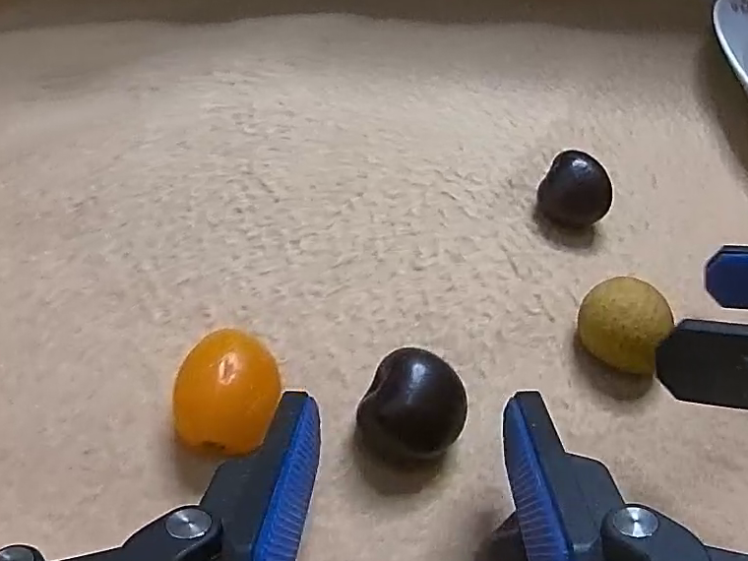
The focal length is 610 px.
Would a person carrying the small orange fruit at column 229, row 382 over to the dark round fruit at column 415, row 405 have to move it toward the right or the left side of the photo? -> right
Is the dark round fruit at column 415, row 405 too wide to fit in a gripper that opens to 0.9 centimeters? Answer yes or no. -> yes
